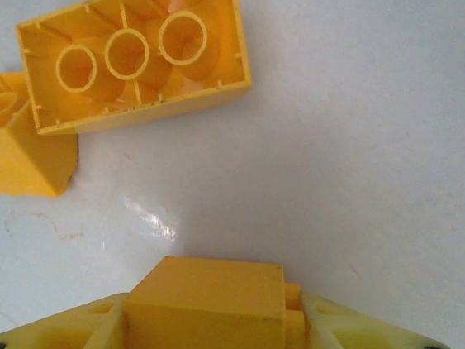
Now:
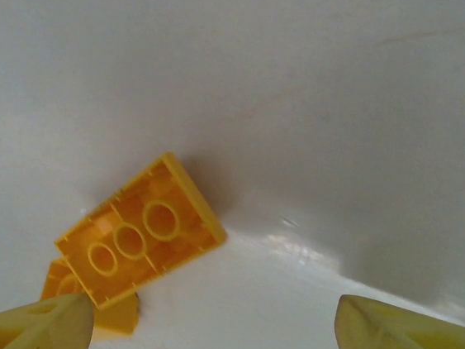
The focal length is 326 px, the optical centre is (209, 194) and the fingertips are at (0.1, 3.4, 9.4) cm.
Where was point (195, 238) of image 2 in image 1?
[216, 72]
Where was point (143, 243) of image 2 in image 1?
[144, 61]
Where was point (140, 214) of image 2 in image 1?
[159, 24]
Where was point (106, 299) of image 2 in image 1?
[56, 123]
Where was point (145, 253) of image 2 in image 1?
[138, 77]
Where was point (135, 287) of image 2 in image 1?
[106, 114]
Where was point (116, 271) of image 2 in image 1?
[86, 90]
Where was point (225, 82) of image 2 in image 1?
out of view
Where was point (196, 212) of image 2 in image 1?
[237, 36]
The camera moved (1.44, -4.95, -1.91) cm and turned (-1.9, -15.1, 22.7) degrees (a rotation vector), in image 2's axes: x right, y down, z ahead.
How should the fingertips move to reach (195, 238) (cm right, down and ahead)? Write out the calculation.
Match in image 1: (216, 72)
Lens distortion: small
With the camera's turn undone = (216, 72) rotated by (1.9, 15.1, -22.7) degrees = (250, 47)
Shift in y = 47 - 238 = -191 px
Pixels from centre = 47 - 194 = -147 px
Depth = (focal length * move down - pixels from centre * move ahead) / shift = (326 * (-4.95) - (-147) * (-1.91)) / (-191) = (-1613.7 - 280.77) / (-191) = -1894.47 / (-191) = 9.9 cm
Right of the camera = (x - centre x) * depth / focal length = (195 - 209) * 9.9 / 326 = -0.4 cm
Down from the camera = (y - centre y) * depth / focal length = (238 - 194) * 9.9 / 326 = 1.3 cm
From the fingertips = (right, down, depth) - fingertips = (-0.4, 1.3, 9.9) - (0.1, 3.4, 9.4) = (-0.5, -2.1, 0.5) cm
Between the fingers? maybe
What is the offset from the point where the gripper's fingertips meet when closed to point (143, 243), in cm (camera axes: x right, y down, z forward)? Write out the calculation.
Match in image 1: (144, 61)
Lens distortion: small
With the camera's turn undone = (144, 61) rotated by (1.9, 15.1, -22.7) degrees = (181, 72)
Shift in y = 72 - 243 = -171 px
Pixels from centre = 72 - 194 = -122 px
Depth = (focal length * move down - pixels from centre * move ahead) / shift = (326 * (-4.95) - (-122) * (-1.91)) / (-171) = (-1613.7 - 233.02) / (-171) = -1846.72 / (-171) = 10.8 cm
Right of the camera = (x - centre x) * depth / focal length = (143 - 209) * 10.8 / 326 = -2.2 cm
Down from the camera = (y - centre y) * depth / focal length = (243 - 194) * 10.8 / 326 = 1.6 cm
From the fingertips = (right, down, depth) - fingertips = (-2.2, 1.6, 10.8) - (0.1, 3.4, 9.4) = (-2.3, -1.8, 1.4) cm
Between the fingers? no
